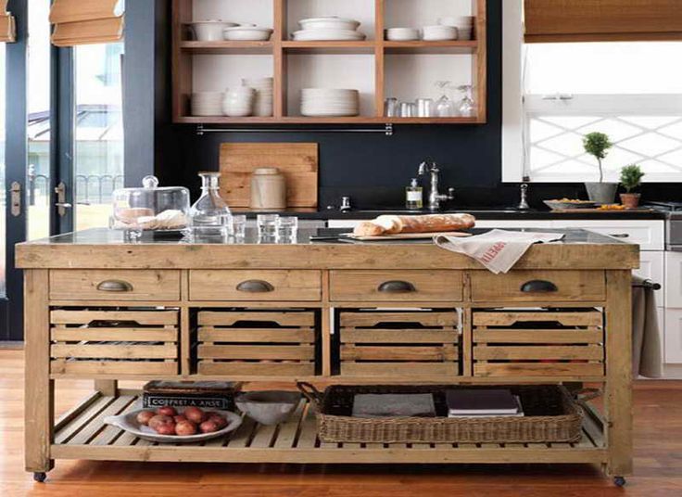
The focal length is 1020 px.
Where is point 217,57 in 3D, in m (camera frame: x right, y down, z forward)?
(-0.79, -1.21, 6.48)

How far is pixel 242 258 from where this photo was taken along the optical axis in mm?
3596

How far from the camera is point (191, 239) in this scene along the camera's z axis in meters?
3.81

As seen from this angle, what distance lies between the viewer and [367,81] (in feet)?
21.1

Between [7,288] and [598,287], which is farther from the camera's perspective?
[7,288]

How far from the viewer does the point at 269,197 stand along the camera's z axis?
20.7ft

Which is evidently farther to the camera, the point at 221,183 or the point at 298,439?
the point at 221,183

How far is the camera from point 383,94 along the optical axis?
611 centimetres

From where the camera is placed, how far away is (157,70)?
595 cm

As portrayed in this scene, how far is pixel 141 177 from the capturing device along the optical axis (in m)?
5.96

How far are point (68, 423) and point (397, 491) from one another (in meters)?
1.33

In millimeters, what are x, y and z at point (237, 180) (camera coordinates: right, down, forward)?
(-659, -434, 6508)

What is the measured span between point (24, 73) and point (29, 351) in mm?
3362

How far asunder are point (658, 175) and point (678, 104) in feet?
1.53

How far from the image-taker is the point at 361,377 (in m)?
3.62

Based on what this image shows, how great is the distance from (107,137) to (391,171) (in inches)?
73.2

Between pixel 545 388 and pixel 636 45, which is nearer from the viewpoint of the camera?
pixel 545 388

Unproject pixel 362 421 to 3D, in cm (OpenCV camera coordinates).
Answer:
(8, 62, 366)

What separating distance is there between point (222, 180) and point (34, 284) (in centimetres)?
294

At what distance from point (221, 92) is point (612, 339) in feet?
11.4

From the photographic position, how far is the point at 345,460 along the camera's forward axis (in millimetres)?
3623
